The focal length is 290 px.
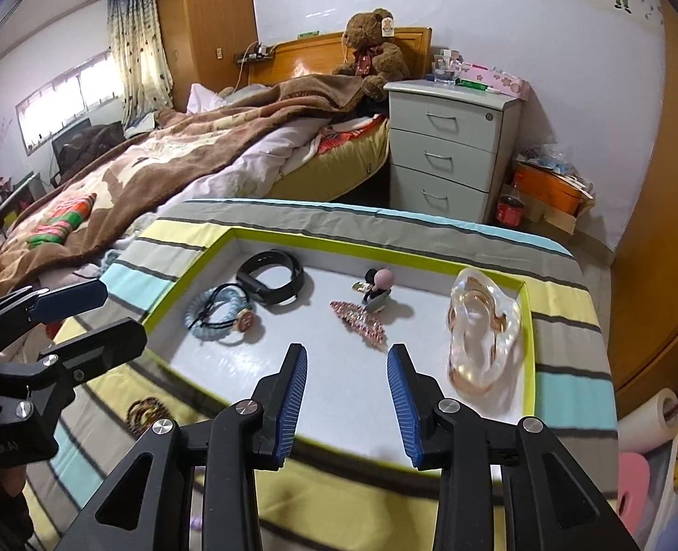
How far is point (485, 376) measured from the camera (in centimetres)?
14.1

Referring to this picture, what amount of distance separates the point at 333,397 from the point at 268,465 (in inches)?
4.48

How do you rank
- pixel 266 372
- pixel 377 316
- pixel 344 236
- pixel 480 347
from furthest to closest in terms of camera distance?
pixel 344 236 → pixel 377 316 → pixel 266 372 → pixel 480 347

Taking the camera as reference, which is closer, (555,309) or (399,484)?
(399,484)

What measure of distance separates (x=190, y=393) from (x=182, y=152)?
95.0 centimetres

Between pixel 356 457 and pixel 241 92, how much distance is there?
197.3cm

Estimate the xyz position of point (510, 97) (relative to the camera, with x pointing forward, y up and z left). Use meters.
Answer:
(0.717, 0.630, -0.594)

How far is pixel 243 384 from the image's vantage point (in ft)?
0.597

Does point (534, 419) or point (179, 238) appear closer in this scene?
point (534, 419)

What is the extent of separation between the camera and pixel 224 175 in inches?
23.03

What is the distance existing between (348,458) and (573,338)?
8.03 inches

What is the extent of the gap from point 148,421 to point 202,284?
0.434 ft

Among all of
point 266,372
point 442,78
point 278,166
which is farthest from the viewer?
point 442,78

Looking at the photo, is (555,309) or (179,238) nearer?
(555,309)

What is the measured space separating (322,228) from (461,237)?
0.494 ft

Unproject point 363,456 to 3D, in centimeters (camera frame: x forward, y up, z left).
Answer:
(14.2, -10.5, -1.4)

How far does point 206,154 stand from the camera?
773 millimetres

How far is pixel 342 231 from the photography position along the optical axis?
301 mm

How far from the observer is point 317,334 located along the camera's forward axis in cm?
20.8

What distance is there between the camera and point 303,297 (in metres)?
0.236

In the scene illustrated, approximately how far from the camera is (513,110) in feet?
2.306

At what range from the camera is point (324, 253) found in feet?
0.810

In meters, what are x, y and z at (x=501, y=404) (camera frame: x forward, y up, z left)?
(0.153, -0.086, -0.108)
